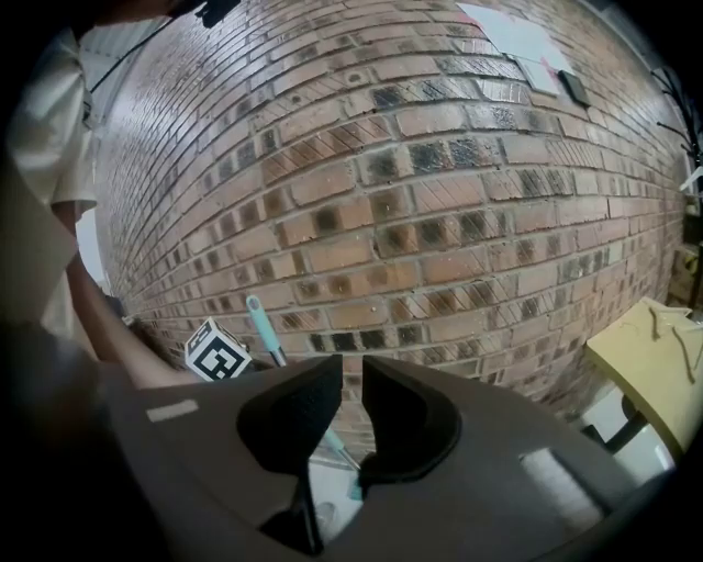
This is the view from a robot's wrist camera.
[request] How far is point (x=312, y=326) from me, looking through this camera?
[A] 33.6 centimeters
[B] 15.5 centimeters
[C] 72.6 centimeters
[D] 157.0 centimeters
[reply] [A] 33.6 centimeters
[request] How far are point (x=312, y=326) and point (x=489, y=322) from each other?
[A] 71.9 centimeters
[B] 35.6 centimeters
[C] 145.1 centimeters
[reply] [B] 35.6 centimeters
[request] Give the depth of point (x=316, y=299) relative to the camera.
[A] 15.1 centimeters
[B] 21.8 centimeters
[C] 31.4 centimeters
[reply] [C] 31.4 centimeters
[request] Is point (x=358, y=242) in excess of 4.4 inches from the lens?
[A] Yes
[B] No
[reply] [A] Yes
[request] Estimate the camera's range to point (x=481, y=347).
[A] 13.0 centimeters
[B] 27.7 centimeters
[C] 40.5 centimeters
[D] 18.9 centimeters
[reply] [B] 27.7 centimeters
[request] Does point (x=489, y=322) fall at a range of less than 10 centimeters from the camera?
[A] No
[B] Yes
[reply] [A] No
